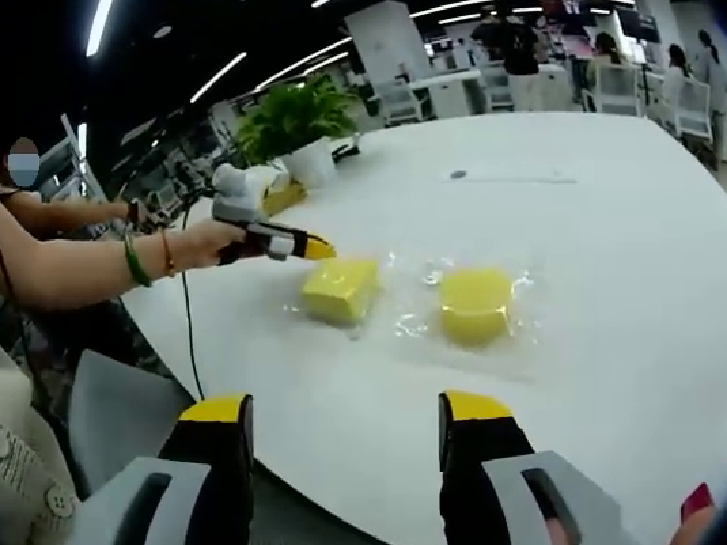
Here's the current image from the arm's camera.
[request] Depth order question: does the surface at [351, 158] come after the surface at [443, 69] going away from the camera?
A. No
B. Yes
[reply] A
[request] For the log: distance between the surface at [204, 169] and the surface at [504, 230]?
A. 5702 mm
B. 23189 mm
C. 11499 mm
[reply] A
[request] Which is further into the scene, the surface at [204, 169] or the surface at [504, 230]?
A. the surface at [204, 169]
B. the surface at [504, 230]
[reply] A
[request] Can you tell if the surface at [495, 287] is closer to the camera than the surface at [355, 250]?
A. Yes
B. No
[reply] A
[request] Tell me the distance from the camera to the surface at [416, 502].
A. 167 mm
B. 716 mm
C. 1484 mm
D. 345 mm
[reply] A
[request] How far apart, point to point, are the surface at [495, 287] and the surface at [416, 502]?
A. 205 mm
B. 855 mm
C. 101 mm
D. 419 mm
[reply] A
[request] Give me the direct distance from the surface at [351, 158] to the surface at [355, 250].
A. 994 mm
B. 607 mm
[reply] B
